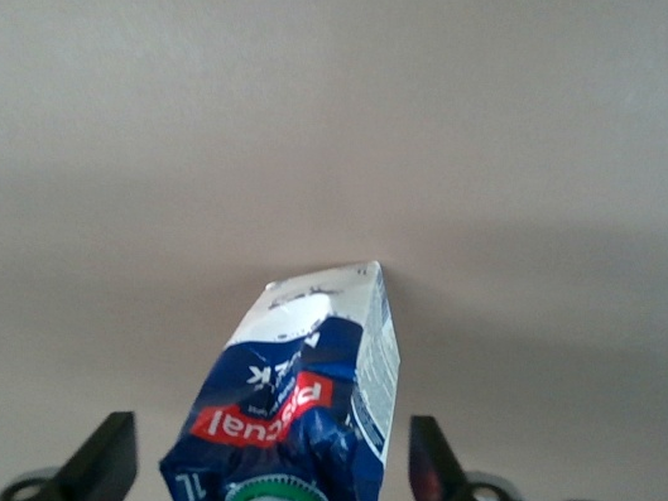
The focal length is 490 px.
Okay, how far behind the spot at (211, 388) does the spot at (639, 430) sit, in inches? Round it. Number only.
Answer: 5
